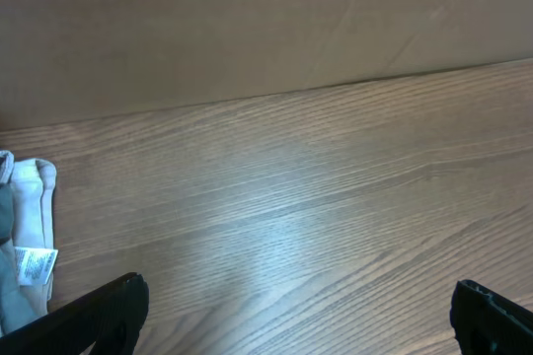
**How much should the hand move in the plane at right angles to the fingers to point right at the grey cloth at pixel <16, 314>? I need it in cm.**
Left by 23.0 cm, down by 13.9 cm

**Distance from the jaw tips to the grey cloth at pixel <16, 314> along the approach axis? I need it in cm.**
11.0 cm

